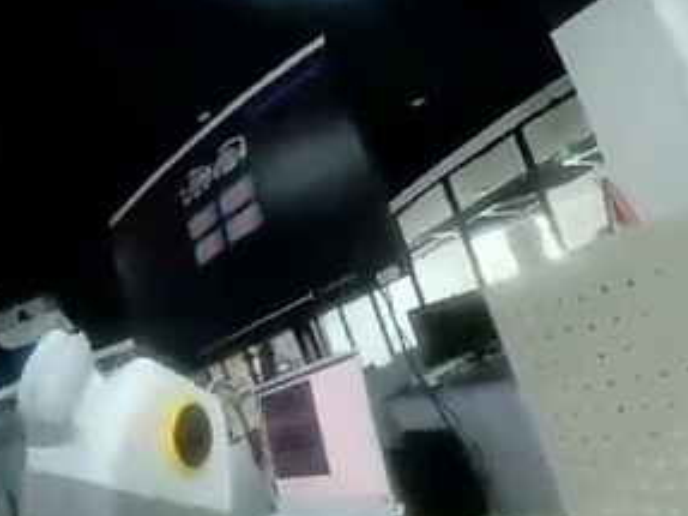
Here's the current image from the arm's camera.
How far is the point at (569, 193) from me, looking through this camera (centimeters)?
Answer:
382.3 cm
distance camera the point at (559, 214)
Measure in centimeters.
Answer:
394.7 cm
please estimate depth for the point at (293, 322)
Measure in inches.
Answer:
28.2 in
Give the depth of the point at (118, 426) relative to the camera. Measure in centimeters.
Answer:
14.5 cm
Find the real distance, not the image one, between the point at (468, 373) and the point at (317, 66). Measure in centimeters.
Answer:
232.5 cm
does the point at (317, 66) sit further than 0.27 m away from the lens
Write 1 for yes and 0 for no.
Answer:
1
